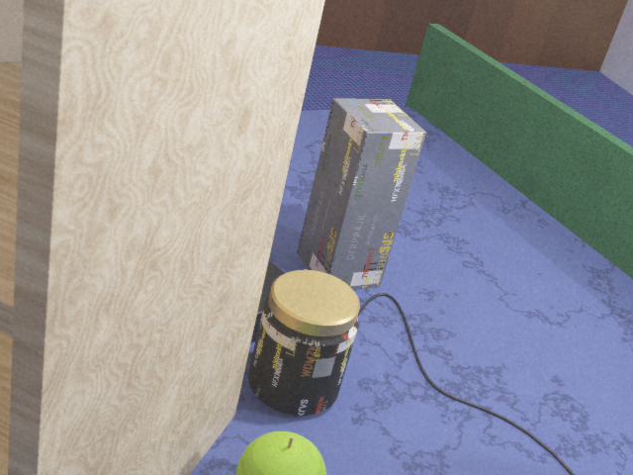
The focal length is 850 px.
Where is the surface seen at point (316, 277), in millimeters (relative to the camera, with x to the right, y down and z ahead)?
(0, 34, 717)

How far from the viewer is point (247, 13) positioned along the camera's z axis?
42.4 centimetres

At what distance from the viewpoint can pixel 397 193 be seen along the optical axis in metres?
0.843

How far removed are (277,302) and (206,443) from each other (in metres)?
0.121

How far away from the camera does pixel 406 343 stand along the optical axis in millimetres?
835

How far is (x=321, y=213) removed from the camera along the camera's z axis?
873 millimetres

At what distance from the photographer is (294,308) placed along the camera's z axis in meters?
0.674

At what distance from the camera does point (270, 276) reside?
821 millimetres

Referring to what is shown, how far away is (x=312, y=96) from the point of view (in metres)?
2.912

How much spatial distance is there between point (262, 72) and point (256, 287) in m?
0.197

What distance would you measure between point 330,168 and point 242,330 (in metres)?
0.268

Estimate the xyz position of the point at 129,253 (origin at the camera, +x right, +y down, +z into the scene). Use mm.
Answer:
(-87, 8, 401)

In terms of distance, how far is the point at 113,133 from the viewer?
345mm

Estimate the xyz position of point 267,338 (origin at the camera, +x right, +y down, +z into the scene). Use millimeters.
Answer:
(-39, 82, 690)

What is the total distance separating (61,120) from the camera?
1.010ft
